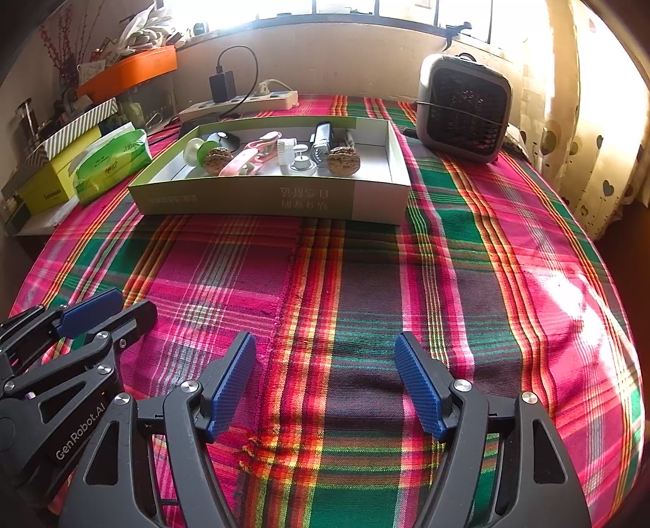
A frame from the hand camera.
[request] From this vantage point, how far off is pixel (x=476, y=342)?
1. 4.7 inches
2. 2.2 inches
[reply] 1
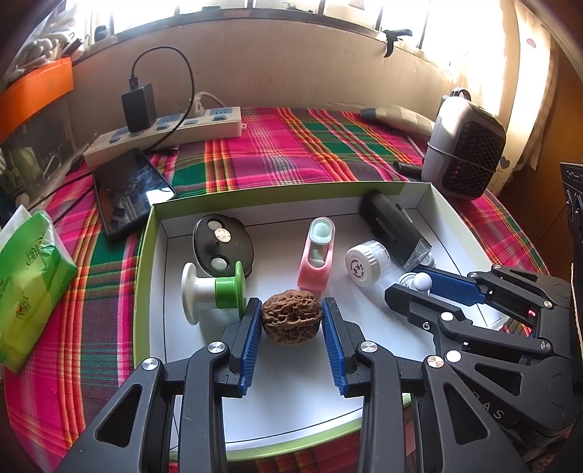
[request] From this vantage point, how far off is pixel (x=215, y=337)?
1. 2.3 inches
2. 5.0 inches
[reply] 2
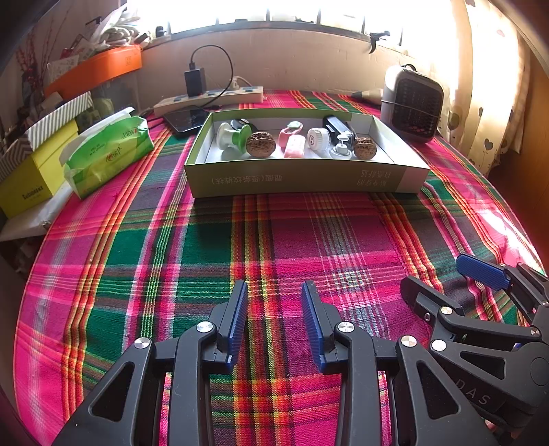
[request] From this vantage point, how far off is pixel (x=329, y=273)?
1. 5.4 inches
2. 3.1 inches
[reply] 1
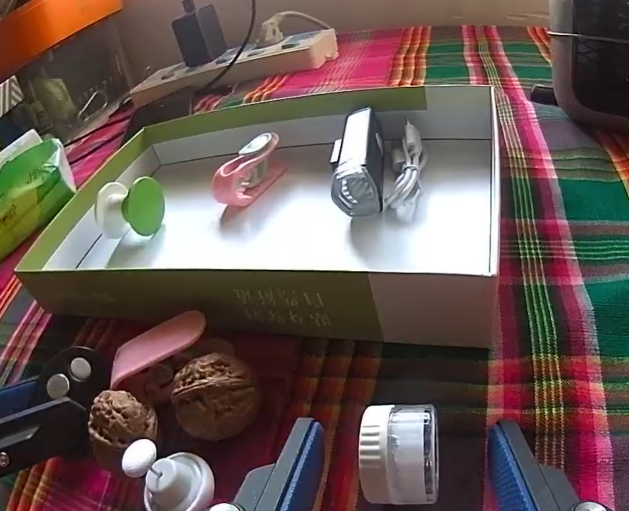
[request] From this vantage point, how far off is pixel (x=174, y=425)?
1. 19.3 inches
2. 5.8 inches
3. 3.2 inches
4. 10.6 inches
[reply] 2
